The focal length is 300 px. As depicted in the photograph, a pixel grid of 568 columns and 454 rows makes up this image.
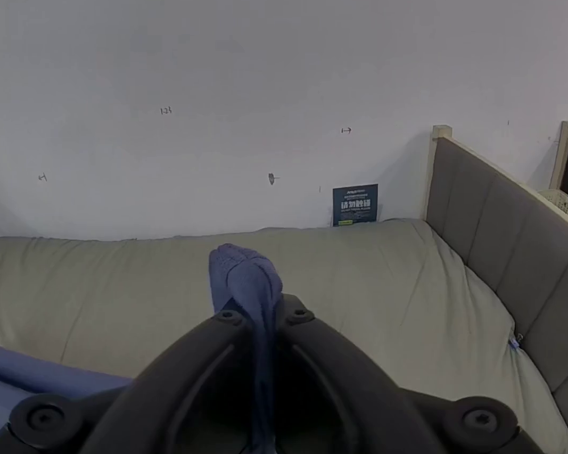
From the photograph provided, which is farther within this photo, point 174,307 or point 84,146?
point 84,146

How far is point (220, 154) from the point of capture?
1012 millimetres

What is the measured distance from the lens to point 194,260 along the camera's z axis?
3.225 feet

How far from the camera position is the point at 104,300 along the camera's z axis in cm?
79.5

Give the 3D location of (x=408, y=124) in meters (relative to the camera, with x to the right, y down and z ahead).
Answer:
(0.452, -0.352, 0.987)

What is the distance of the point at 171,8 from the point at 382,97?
2.523 ft

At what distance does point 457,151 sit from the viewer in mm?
834

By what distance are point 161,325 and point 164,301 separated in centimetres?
9.5

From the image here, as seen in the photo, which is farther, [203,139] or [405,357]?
[203,139]

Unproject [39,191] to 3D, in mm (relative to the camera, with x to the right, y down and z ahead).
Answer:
(-1078, -106, 1042)

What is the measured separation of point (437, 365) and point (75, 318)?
0.928m

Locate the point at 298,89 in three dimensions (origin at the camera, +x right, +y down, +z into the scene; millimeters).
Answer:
(52, -444, 908)

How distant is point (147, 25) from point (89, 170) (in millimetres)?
600

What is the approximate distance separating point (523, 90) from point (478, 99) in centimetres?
26.0

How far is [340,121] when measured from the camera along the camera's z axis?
3.190 ft

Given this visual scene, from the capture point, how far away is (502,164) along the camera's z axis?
1.094 m

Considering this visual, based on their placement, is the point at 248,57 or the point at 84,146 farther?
the point at 84,146

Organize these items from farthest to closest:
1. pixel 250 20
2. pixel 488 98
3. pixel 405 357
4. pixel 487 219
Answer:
pixel 488 98, pixel 250 20, pixel 487 219, pixel 405 357

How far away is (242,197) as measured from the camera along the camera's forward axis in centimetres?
110.2

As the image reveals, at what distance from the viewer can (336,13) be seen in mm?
779

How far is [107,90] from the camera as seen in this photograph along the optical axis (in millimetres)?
857

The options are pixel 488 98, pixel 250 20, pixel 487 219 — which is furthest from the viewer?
pixel 488 98

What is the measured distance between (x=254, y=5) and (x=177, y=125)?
0.480 m
